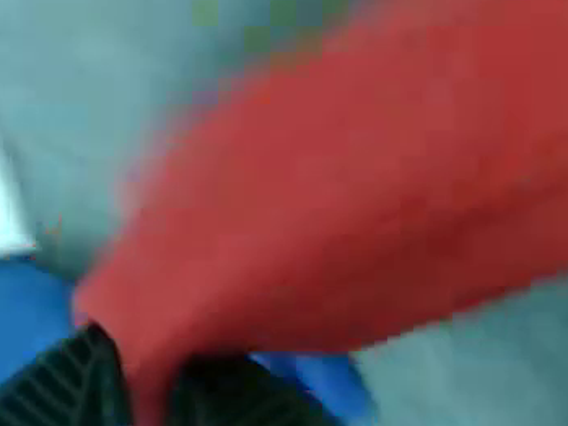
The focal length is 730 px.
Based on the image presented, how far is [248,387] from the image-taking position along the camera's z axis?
0.373 ft

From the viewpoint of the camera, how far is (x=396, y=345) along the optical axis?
0.275m

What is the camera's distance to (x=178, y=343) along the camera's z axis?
0.131 metres

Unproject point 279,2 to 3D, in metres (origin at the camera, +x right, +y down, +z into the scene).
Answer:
(-0.002, -0.079, 0.277)

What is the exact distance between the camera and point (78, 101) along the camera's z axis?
289 millimetres

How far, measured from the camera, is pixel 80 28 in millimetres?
289

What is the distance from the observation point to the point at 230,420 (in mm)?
106

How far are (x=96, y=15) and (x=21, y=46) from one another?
3.5cm

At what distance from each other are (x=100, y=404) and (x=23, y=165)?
202 mm

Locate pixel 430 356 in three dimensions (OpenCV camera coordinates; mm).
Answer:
(52, 52, 273)

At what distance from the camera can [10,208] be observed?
289 mm

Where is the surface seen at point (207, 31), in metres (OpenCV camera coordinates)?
(-0.029, -0.070, 0.281)

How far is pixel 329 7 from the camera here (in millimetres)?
274

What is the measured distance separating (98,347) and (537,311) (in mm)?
189

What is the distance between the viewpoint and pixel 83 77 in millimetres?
289
